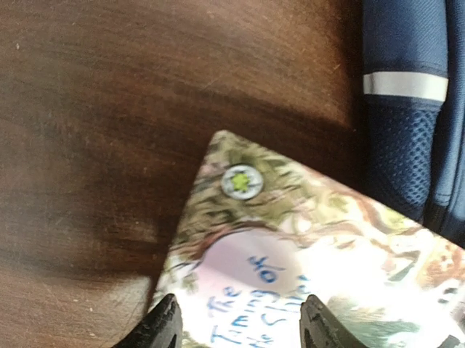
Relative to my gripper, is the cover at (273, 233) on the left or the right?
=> Aligning the TCP with the cover at (273, 233) requires a shift to the right.
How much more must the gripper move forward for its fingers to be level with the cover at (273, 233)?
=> Measured along the approach axis, the fingertips are short of the cover at (273, 233) by 12 millimeters.
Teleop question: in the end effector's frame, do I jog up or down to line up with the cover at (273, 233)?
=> In gripper coordinates, pointing straight at the cover at (273, 233) requires the gripper to move up.
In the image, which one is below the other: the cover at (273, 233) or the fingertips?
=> In the image, the fingertips are below the cover at (273, 233).
